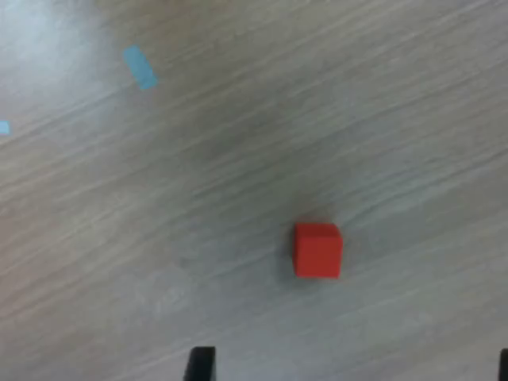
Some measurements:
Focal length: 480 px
Q1. Jaw opening for the red cube? (Unit: mm) No need to be exact. Tell me briefly.
A1. About 27 mm, judging by the image.

Q2. What's the camera depth reading for the red cube? (Unit: mm) No need to be exact. Tell me briefly.
A2. 279 mm.

